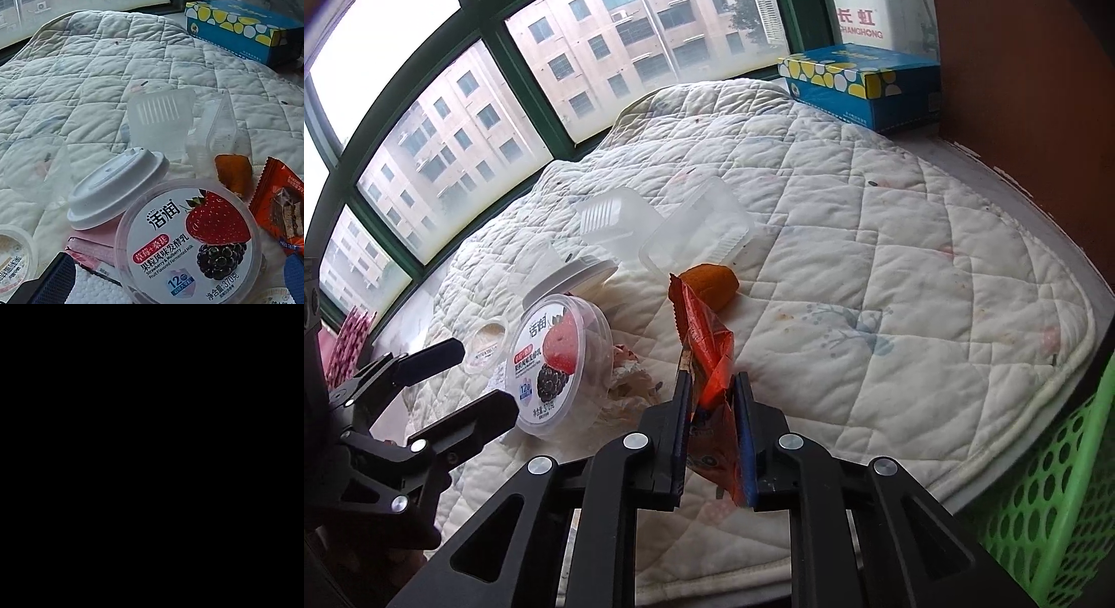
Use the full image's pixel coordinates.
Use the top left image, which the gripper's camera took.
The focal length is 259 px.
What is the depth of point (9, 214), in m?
0.21
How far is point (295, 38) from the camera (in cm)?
41.3
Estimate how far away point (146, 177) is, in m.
0.17
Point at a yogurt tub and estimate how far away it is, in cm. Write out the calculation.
Location: (188, 247)
Endpoints: (115, 262), (260, 239)
Size in pixels = sqrt((260 - 115)^2 + (262 - 239)^2) = 147 px
Physical size: about 8.7 cm
Depth = focal length * physical size / size in pixels = 259 * 8.7 / 147 = 15.3 cm
